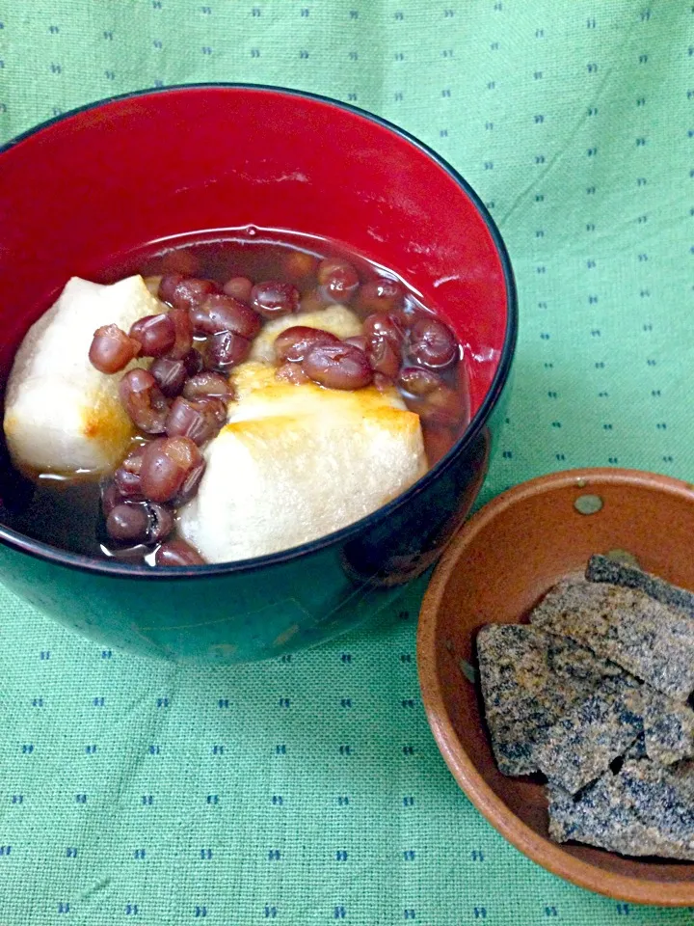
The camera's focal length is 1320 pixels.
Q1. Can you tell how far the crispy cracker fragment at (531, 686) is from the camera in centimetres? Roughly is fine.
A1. 26

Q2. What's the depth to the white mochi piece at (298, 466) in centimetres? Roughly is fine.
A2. 24

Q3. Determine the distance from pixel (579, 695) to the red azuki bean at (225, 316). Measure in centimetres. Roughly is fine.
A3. 10

